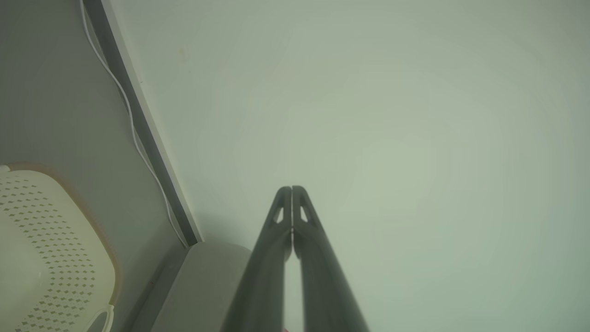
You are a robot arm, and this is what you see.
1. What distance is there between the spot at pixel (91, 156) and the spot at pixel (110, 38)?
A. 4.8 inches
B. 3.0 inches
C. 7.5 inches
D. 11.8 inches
D
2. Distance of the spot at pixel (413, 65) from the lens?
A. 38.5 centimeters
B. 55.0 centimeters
B
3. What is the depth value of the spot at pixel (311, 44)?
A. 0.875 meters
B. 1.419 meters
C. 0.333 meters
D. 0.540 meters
D
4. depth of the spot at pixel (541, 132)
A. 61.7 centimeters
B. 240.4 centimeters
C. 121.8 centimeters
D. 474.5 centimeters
A
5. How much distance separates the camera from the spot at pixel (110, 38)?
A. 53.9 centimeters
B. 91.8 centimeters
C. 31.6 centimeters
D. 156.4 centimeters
A
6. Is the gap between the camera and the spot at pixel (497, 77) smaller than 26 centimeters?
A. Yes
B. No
B
